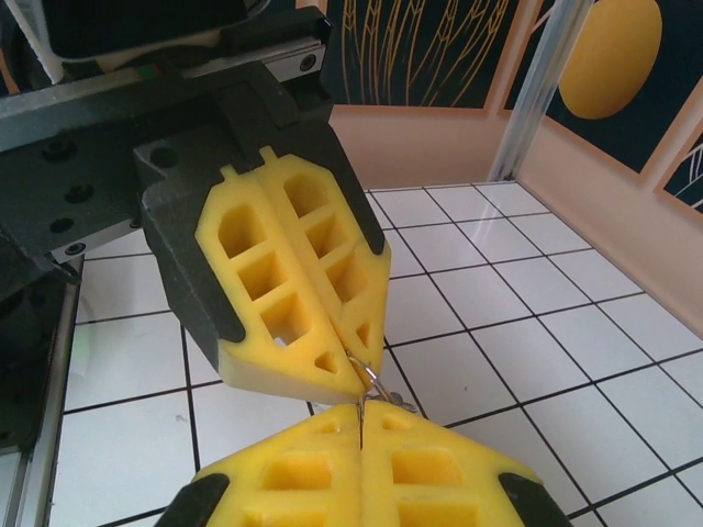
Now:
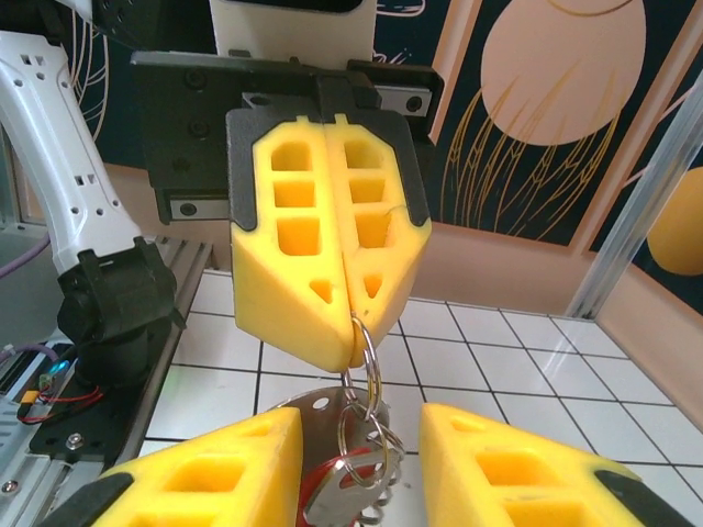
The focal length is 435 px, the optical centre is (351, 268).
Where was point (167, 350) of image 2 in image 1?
[67, 312]
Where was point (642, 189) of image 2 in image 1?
[550, 32]
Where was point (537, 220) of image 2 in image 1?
[449, 84]
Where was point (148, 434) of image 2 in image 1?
[67, 407]
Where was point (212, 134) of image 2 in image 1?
moved
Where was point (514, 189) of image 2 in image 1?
[421, 52]
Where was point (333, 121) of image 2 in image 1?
moved
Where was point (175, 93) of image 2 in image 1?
moved
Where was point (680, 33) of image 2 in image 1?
out of view
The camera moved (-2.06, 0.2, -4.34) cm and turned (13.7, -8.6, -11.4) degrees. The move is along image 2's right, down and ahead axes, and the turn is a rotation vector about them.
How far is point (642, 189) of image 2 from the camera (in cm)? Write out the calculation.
Same point in image 1: (550, 32)
Lens distortion: small
Corrected for the turn = (550, 32) rotated by (-13.7, 8.6, 11.4) degrees = (647, 187)
Disparity in x = 647 - 642 = 5 px, too small to triangulate
Estimated depth ≈ 74.5 cm
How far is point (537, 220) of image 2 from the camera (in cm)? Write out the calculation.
Same point in image 1: (449, 84)
Lens distortion: small
Corrected for the turn = (449, 84) rotated by (-13.7, 8.6, 11.4) degrees = (536, 219)
Disparity in x = 536 - 537 = -1 px, too small to triangulate
Estimated depth ≈ 76.9 cm
